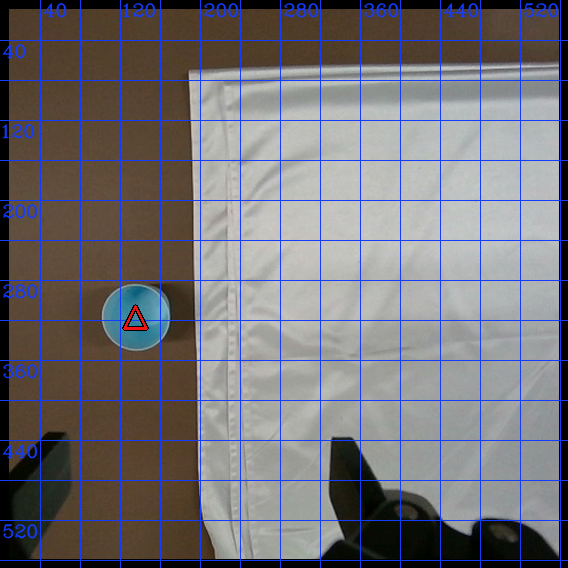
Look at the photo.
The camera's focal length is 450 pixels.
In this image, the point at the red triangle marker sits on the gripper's left.
